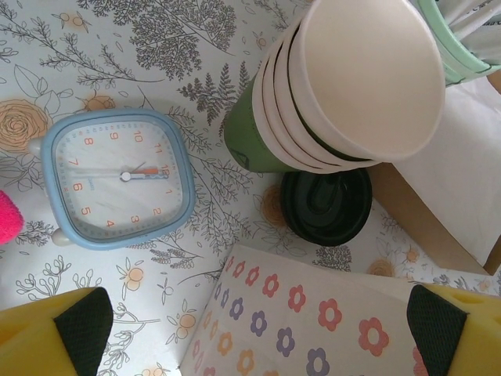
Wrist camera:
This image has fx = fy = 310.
The estimated depth of the blue clock from the camera is 0.208 metres.
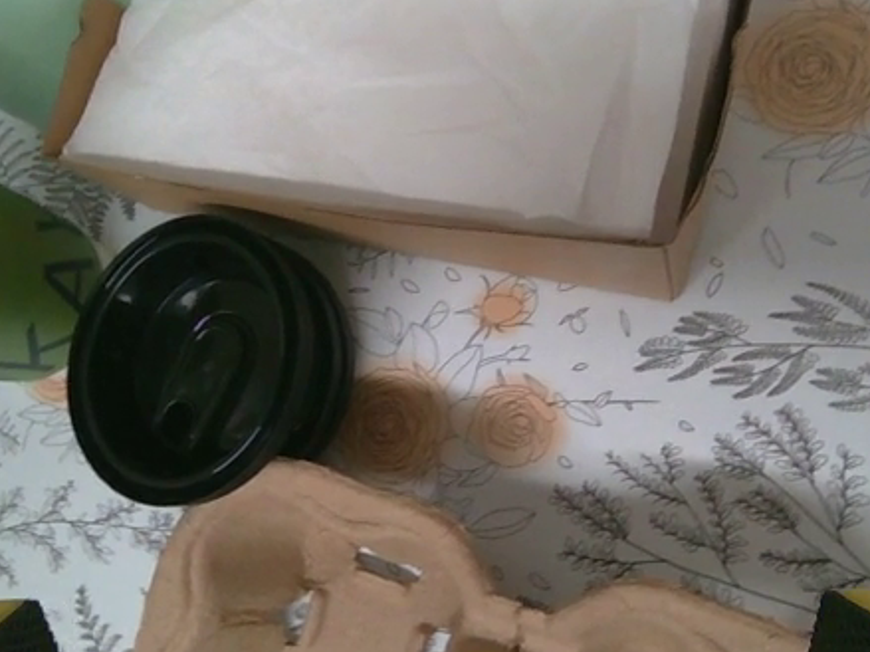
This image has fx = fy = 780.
The estimated depth of the round black lid from the camera is 0.253 metres.
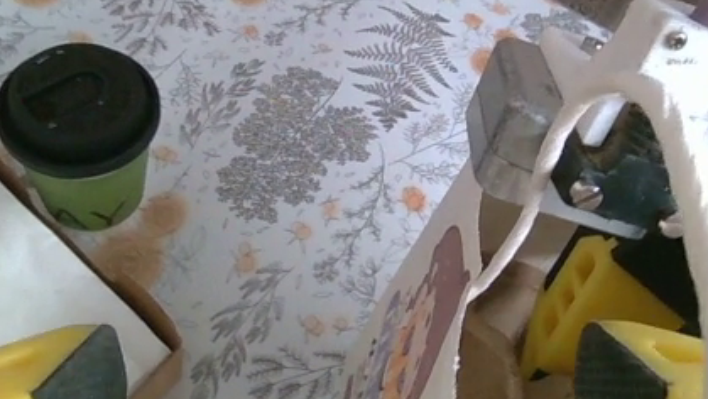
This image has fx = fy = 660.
The estimated depth of the takeout coffee from the camera is 0.348 metres.
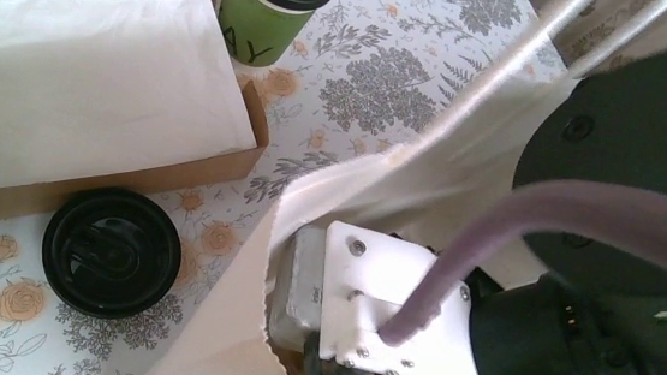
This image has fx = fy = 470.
The estimated depth of the loose black lid from the camera is 0.333 metres.
